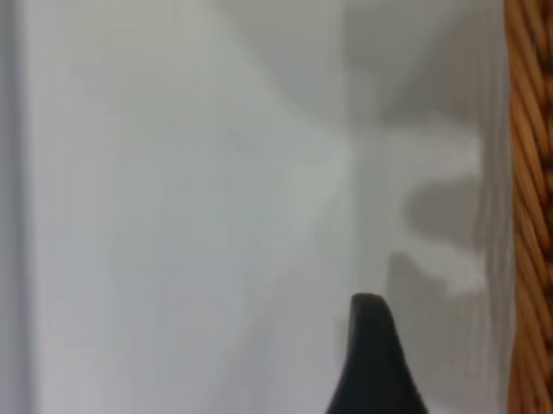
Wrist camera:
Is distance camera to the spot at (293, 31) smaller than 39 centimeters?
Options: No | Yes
Yes

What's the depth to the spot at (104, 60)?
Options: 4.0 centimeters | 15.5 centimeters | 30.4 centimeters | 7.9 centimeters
30.4 centimeters

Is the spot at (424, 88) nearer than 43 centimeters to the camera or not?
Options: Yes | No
Yes

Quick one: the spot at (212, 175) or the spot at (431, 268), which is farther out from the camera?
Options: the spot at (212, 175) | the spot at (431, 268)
the spot at (212, 175)

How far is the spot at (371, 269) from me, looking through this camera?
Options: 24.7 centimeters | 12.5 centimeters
24.7 centimeters

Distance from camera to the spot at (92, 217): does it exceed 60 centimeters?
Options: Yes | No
No

